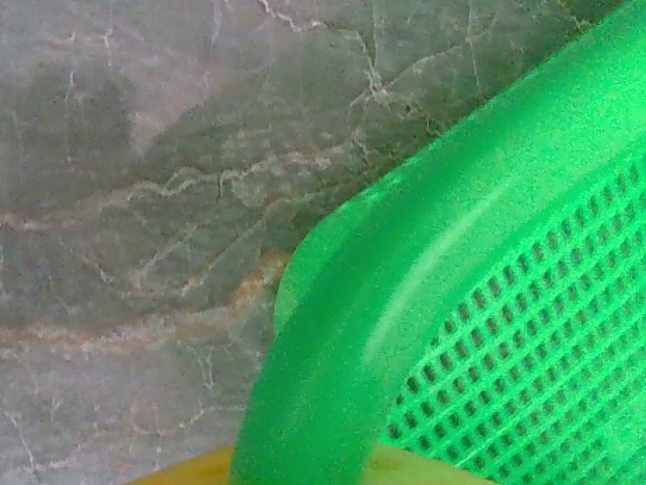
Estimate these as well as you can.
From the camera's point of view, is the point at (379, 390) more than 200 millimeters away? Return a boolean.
false
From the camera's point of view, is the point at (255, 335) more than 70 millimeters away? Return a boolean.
true
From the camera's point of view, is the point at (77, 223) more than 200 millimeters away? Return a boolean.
false
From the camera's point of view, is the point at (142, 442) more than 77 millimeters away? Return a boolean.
true
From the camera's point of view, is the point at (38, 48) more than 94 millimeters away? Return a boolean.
true
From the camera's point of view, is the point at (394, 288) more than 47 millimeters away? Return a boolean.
true
